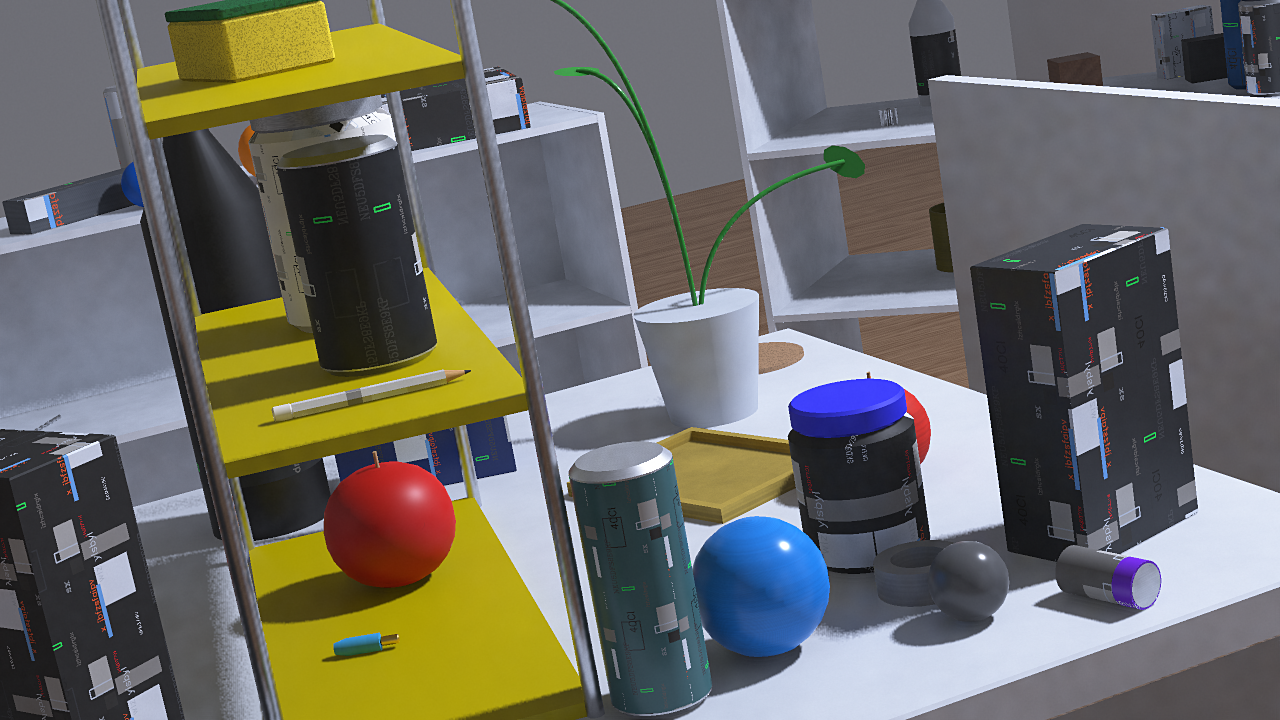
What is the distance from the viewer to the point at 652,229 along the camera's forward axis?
224.67 inches

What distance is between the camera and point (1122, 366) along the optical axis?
3.670 ft

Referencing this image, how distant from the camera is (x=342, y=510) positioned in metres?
1.232

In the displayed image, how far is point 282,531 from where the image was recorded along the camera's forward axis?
1432 mm

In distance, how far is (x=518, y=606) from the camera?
119.2 centimetres

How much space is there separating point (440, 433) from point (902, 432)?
0.433 metres

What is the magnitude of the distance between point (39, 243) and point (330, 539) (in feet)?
3.796

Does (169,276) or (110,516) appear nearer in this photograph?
(110,516)

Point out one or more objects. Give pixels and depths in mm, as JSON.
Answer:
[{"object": "sponge", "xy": [248, 39], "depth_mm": 1061}]

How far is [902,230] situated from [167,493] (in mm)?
2849

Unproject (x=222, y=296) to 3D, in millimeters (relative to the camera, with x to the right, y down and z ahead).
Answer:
(-287, -44, 1388)

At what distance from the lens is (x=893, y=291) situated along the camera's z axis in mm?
2626

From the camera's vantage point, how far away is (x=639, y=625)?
1.009 metres

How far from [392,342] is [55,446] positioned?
0.247 metres

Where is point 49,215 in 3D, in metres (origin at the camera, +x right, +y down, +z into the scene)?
(-0.674, -0.165, 2.307)

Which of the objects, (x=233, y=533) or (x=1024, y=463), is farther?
(x=1024, y=463)

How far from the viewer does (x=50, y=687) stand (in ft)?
2.859

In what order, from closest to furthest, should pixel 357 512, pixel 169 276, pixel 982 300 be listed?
pixel 169 276 → pixel 982 300 → pixel 357 512
